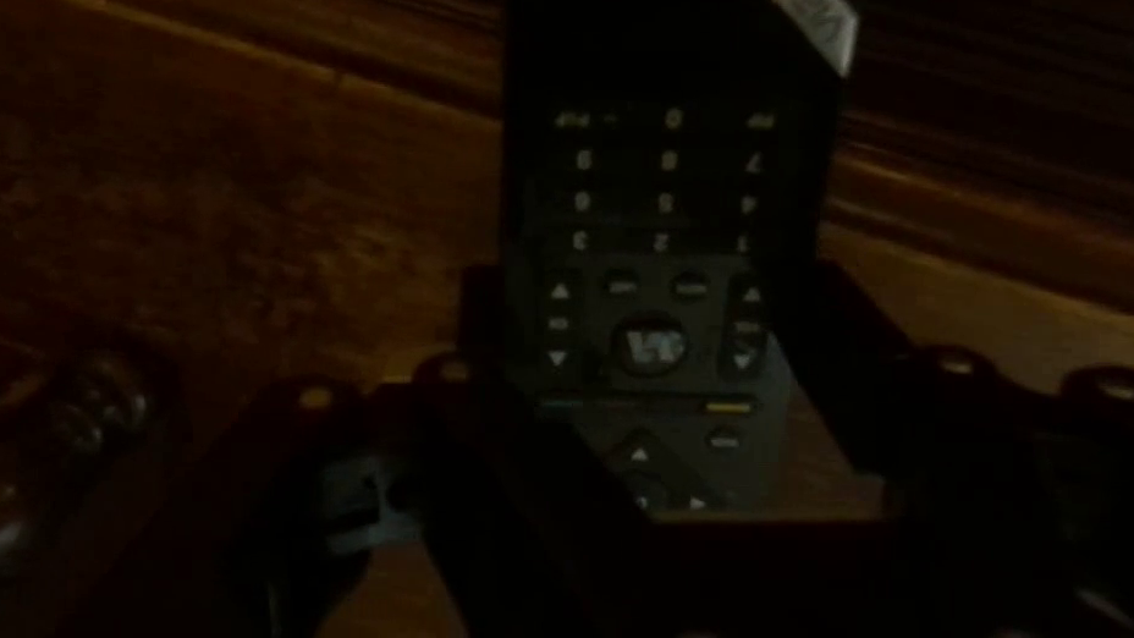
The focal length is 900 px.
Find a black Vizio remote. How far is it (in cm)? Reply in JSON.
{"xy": [677, 37], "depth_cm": 14.0}
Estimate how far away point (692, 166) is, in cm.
14.8
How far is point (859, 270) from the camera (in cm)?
17.4
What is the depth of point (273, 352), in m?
0.218
